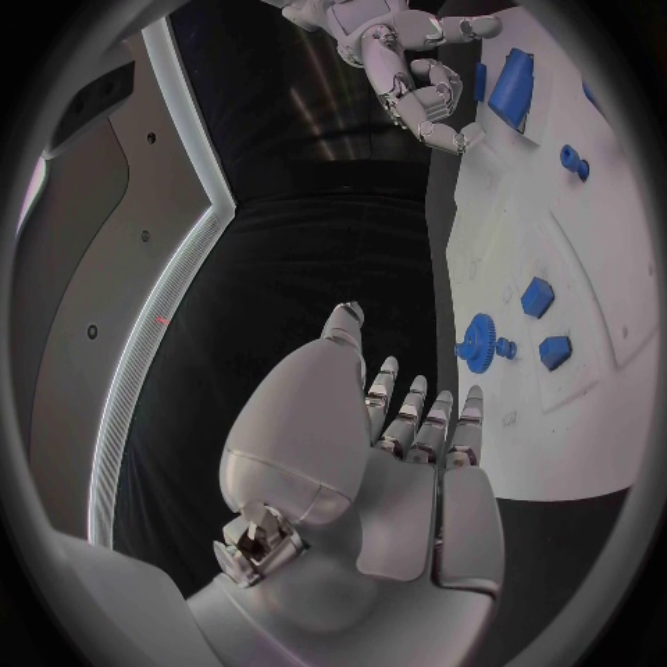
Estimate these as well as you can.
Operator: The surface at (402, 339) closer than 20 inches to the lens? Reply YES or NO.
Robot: NO
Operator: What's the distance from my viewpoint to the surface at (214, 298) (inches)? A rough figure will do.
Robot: ~42 inches
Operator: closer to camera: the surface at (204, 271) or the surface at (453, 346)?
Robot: the surface at (453, 346)
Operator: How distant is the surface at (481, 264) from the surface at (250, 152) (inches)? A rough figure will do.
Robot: ~62 inches
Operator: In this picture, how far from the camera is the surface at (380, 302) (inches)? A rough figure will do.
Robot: ~30 inches
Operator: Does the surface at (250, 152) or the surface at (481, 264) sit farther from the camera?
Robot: the surface at (250, 152)
